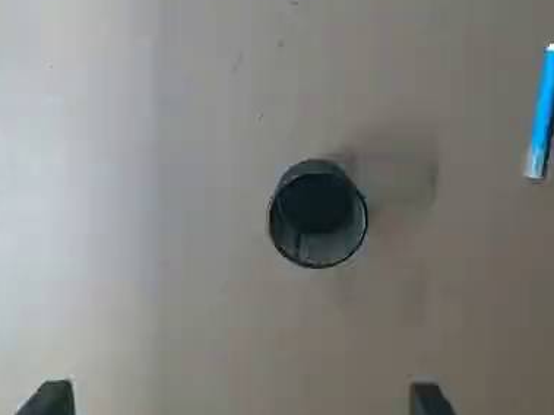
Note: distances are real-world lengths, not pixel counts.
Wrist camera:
distance point (141,158) to point (304,238) - 19 centimeters
est. distance point (195,10) to point (467,97) - 29 centimeters
distance camera to point (310,344) - 63 centimeters
point (141,158) depth - 60 centimeters
nearer of point (459,31) and point (94,332) - point (459,31)
sensor-to-point (304,238) distance - 57 centimeters
lens-to-point (467,97) distance - 57 centimeters
